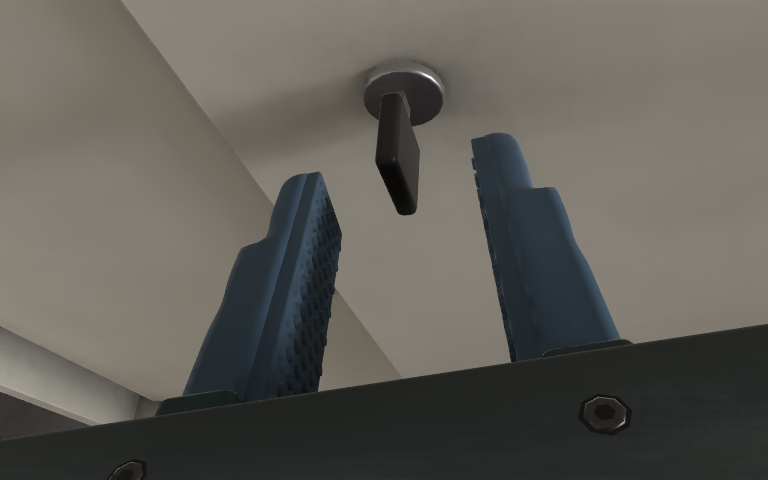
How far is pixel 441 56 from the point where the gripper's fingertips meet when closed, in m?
0.041

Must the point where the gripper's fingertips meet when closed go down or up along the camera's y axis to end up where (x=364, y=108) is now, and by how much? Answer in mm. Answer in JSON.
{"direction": "up", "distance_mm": 27}

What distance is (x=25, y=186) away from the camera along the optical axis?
291mm

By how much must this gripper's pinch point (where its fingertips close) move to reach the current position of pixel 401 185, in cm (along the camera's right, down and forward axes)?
(0.0, -0.1, 0.4)

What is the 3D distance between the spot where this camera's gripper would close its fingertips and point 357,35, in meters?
0.044

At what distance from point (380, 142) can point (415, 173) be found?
21mm

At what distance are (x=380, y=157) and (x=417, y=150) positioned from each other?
2.8 centimetres

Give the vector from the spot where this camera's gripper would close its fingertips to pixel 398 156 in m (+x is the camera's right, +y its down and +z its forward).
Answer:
(-0.001, -0.008, -0.002)

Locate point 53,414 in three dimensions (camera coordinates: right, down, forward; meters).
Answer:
(-0.450, 0.237, 0.821)

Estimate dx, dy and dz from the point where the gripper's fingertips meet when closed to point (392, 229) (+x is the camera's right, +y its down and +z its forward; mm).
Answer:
(-1, 9, 93)

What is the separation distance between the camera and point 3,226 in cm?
32.8

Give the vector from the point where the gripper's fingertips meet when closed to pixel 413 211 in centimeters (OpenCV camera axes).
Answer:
(0.3, 0.5, 1.5)

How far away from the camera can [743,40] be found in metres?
0.153

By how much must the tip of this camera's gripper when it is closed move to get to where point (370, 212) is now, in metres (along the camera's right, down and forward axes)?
(-0.010, 0.002, 0.083)

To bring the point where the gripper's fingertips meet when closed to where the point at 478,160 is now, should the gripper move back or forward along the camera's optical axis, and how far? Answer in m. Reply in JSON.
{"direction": "back", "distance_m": 0.019}

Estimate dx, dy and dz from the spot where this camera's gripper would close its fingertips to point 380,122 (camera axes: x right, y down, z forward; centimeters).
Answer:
(-0.6, -1.7, 0.3)

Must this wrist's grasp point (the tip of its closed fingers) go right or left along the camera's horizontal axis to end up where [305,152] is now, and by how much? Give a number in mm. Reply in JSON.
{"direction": "left", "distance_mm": 31}

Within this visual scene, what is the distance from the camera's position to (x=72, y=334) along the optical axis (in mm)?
472

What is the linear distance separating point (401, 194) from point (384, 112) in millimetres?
22

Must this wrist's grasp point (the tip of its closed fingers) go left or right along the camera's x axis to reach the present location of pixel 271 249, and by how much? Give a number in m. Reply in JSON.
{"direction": "left", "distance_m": 0.027}
